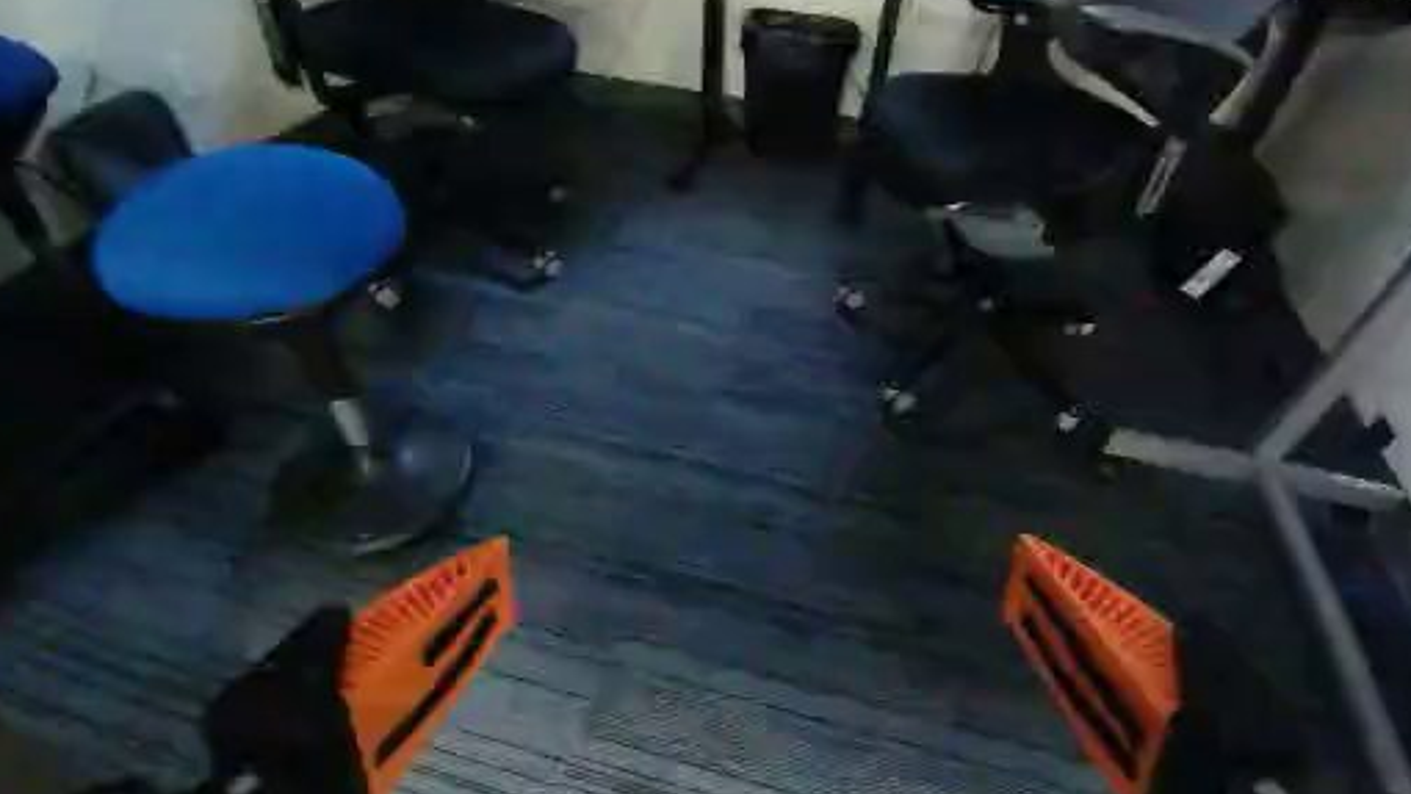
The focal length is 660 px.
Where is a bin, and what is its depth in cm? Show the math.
Position in the image: (798, 78)
Edges: (745, 84), (842, 84)
Size in the image = 842 - 745 = 97 px
True size ≈ 31.5 cm
Depth = focal length × true size / size in the image = 660 × 31.5 / 97 = 214.3 cm
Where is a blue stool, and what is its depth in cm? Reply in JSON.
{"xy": [253, 231], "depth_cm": 75.7}
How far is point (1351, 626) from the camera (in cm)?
100.1
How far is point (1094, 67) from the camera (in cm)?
124.1
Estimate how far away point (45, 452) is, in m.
1.07
